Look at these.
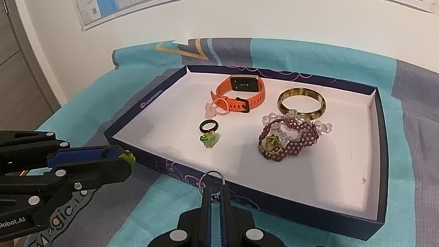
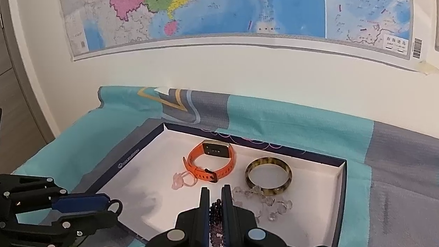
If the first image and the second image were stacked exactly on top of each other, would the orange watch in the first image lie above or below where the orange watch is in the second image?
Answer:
above
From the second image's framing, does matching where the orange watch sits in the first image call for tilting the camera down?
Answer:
yes
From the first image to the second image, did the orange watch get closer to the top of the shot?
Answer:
no
